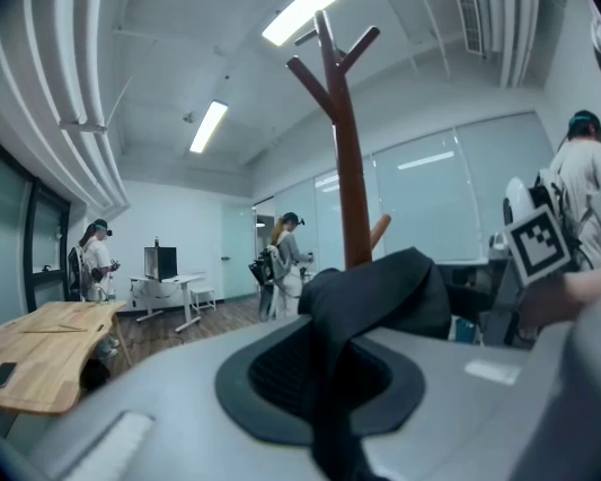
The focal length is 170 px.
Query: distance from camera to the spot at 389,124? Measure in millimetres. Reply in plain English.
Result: The distance from the camera to the spot at 389,124 is 1988 millimetres.
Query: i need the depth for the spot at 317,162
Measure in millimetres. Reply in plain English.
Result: In camera coordinates, the spot at 317,162 has a depth of 2939 millimetres.
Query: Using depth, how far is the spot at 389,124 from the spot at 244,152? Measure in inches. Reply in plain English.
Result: In the real scene, the spot at 389,124 and the spot at 244,152 are separated by 128.0 inches, point to point.
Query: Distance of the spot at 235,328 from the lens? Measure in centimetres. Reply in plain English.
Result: The distance from the camera to the spot at 235,328 is 255.8 centimetres.
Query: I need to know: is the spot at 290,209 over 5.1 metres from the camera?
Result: No.
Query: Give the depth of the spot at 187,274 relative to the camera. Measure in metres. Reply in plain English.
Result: The z-distance from the camera to the spot at 187,274 is 3.309 metres.
